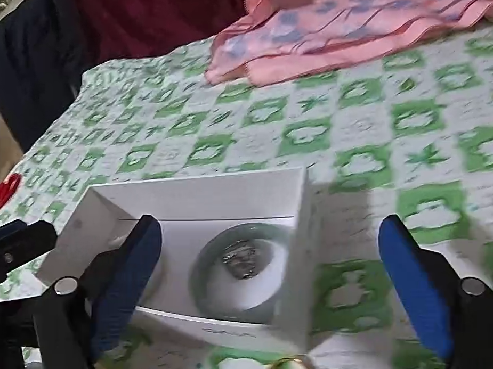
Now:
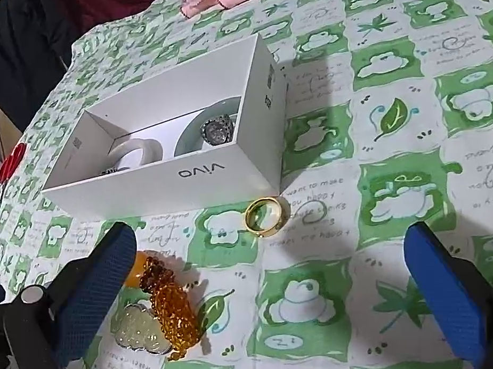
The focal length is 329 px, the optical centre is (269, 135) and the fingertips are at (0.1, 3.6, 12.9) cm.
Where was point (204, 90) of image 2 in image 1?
[231, 207]
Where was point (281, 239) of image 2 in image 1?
out of view
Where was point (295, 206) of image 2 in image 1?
out of view
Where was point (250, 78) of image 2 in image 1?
[295, 232]
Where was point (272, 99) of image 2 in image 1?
[311, 249]
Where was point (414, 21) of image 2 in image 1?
[467, 161]
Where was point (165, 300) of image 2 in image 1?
out of view
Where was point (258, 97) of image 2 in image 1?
[300, 254]
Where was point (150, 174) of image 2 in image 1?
[168, 320]
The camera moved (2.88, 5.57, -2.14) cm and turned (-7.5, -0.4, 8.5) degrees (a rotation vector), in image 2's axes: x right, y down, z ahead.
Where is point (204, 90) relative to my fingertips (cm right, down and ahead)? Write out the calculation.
In image 1: (231, 207)
Lens distortion: small
With the camera's turn undone = (231, 207) rotated by (7.5, 0.4, -8.5) degrees = (242, 168)
Disparity in y = 168 − 90 = 78 px
Pixels from centre = 168 − 135 = 33 px
Depth = (focal length × move down − pixels from centre × move ahead) ÷ disparity = (329 × 5.57 − 33 × (-2.14)) ÷ 78 = (1832.53 − (-70.62)) ÷ 78 = 1903.15 ÷ 78 = 24.4 cm
Right of the camera = (x − centre x) × depth ÷ focal length = (204 − 269) × 24.4 ÷ 329 = -4.8 cm
Down from the camera = (y − centre y) × depth ÷ focal length = (90 − 135) × 24.4 ÷ 329 = -3.3 cm
From the fingertips = (right, down, depth) − fingertips = (-4.8, -3.3, 24.4) − (0.1, 3.6, 12.9) = (-4.9, -6.9, 11.5) cm
Would closing now pinch that exact spot? no
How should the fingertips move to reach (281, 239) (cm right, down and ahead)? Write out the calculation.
In image 1: out of view, so can't triangulate
Depth ≈ 15.2 cm
Right of the camera ≈ 0.6 cm
Down from the camera ≈ 5.0 cm
From the fingertips = (right, down, depth) − fingertips = (0.6, 5.0, 15.2) − (0.1, 3.6, 12.9) = (0.5, 1.4, 2.3) cm
Would closing now pinch that exact spot? no
